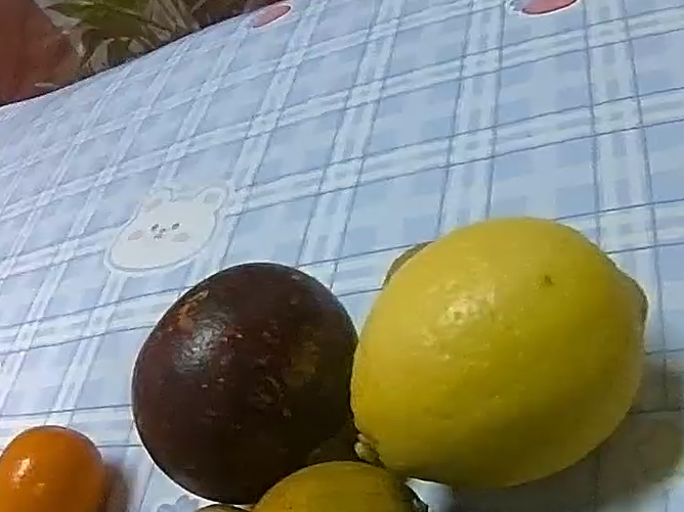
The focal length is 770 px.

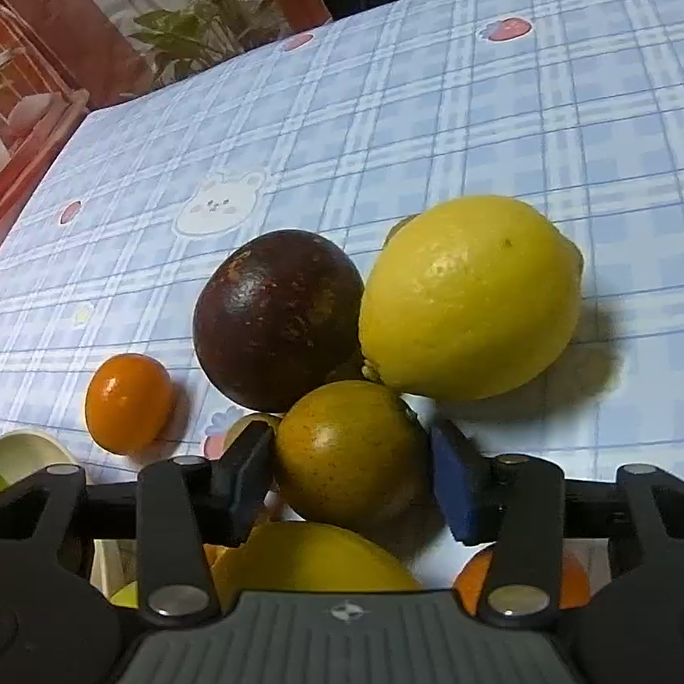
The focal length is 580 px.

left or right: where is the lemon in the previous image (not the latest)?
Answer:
right
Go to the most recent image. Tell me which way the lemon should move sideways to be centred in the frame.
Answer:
left
